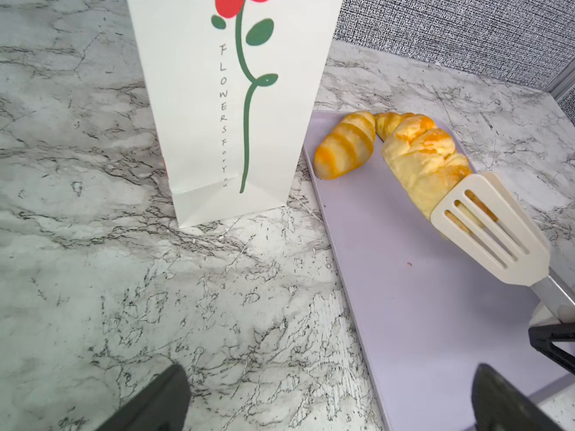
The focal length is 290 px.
(1) Do you need to move left to be aligned with the braided roll located at (426,160)?
Solution: no
(2) Determine, in the wrist camera frame, whether the TCP must shift up or down to point straight at the braided roll located at (426,160). Answer in a sentence.
Solution: To point right at the braided roll located at (426,160), the image-frame shift for the gripper is up.
(3) In this picture, how far from the camera is the braided roll located at (426,160)? Answer in a sentence.
Solution: The braided roll located at (426,160) is at a depth of 0.245 m.
